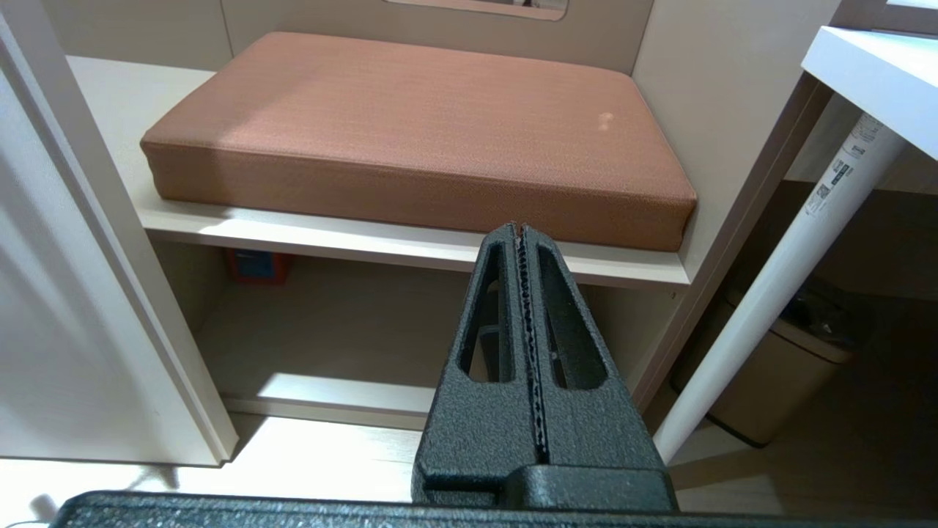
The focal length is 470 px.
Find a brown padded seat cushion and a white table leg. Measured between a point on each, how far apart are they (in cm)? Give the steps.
Brown padded seat cushion: pixel (340, 127), depth ≈ 60.0 cm
White table leg: pixel (868, 152), depth ≈ 38.4 cm
Offset across the image ≈ 50.1 cm
Depth offset = 60.0 - 38.4 = 21.6 cm
Straight-line distance = sqrt(offset across the image^2 + depth offset^2) = sqrt(50.1^2 + 21.6^2) = 54.6 cm
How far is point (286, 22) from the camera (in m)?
0.861
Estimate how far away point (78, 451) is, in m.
0.732
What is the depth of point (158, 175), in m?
0.584
